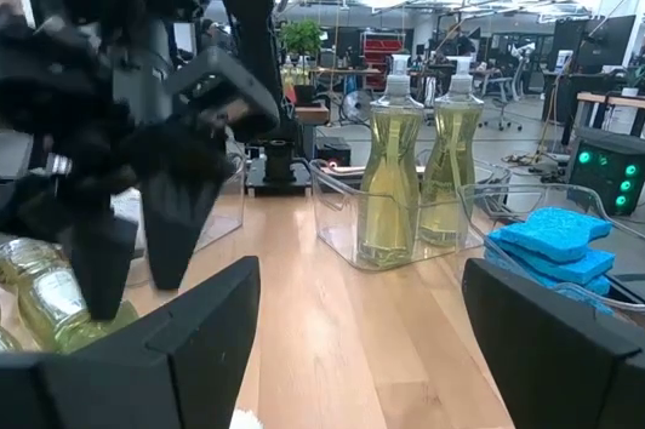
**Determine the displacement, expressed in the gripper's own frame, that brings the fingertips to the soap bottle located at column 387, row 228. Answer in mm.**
68 to the right / 131 down / 362 forward

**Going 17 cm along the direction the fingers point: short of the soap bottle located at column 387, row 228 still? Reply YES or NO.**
YES.

